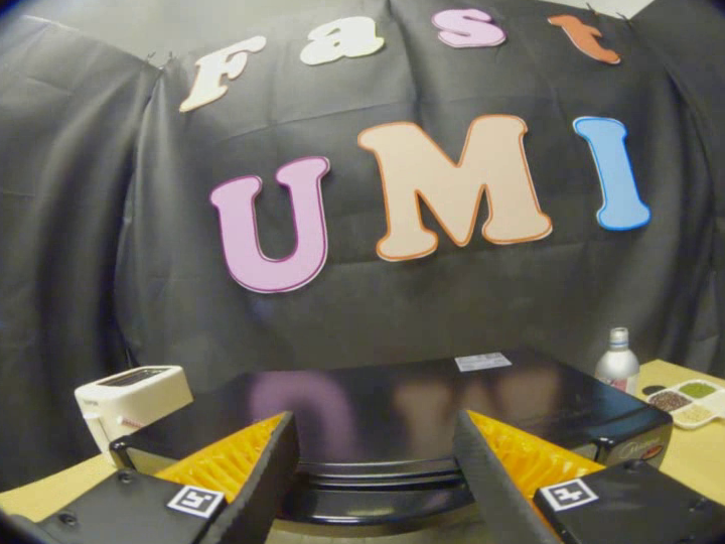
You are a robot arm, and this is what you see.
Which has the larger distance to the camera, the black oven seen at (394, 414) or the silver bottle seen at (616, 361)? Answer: The silver bottle
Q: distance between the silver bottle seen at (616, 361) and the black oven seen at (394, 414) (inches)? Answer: 12.3 inches
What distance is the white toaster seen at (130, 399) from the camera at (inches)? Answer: 14.0 inches
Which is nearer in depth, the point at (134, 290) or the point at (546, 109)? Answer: The point at (546, 109)
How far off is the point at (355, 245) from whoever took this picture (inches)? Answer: 25.0 inches
